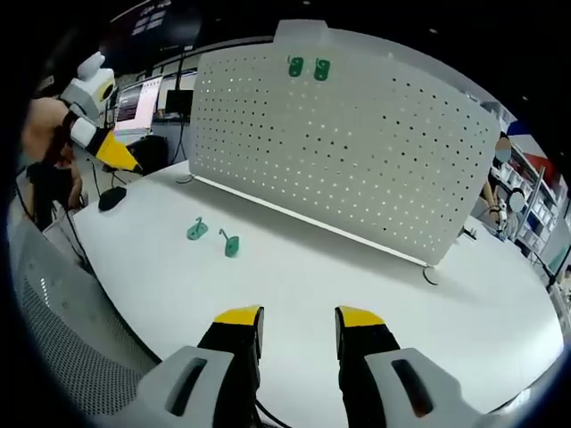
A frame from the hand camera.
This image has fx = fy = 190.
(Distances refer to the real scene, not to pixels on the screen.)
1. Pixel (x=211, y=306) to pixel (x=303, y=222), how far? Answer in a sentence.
It's about 10.5 inches.
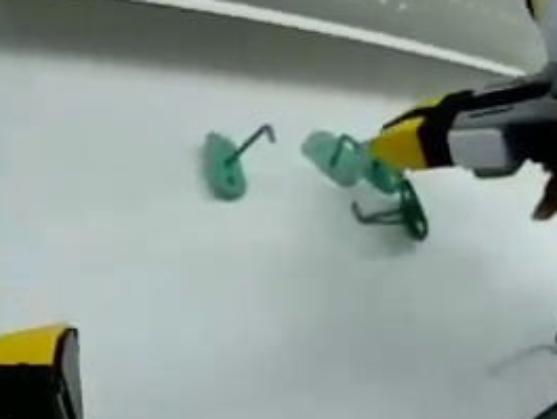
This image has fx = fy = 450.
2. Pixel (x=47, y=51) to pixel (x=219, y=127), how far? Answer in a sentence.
It's about 5.4 inches.
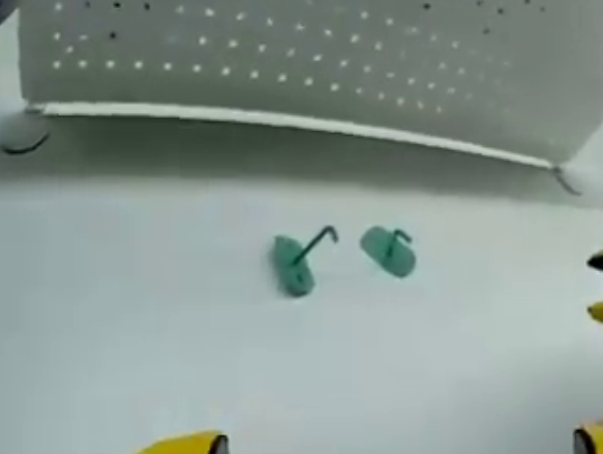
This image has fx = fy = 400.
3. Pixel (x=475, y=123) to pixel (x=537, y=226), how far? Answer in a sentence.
It's about 5.6 inches.
